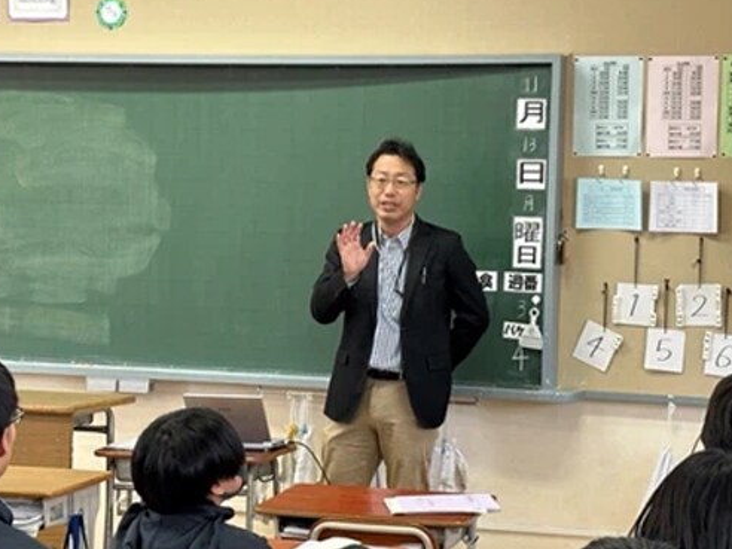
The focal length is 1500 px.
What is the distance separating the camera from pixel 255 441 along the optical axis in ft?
16.8

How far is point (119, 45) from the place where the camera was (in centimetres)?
628

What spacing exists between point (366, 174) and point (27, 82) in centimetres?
159

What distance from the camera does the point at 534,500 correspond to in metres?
5.85

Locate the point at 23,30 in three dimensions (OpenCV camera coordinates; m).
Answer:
(-1.44, -1.03, 6.40)

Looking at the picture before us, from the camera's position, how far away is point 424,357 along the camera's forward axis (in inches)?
213

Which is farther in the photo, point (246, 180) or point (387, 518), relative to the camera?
point (246, 180)

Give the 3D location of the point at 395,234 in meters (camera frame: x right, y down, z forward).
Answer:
(0.11, -0.15, 5.51)

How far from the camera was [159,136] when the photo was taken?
244 inches

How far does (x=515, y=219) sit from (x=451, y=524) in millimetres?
1932

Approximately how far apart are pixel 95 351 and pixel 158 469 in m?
3.32

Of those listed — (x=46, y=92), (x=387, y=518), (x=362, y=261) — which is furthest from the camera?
(x=46, y=92)

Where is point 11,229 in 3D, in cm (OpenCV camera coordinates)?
(-149, -19, 639)

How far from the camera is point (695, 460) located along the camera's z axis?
2138 millimetres

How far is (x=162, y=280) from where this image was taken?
20.4 ft

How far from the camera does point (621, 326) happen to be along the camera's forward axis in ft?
18.6

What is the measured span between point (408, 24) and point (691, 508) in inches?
161

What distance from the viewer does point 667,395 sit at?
5638 millimetres

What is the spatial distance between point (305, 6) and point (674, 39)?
150 cm

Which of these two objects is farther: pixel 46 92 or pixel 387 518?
pixel 46 92

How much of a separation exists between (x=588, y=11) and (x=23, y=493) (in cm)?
284

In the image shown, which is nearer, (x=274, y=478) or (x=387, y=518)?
(x=387, y=518)

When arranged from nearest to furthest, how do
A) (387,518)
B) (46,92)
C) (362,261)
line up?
(387,518)
(362,261)
(46,92)
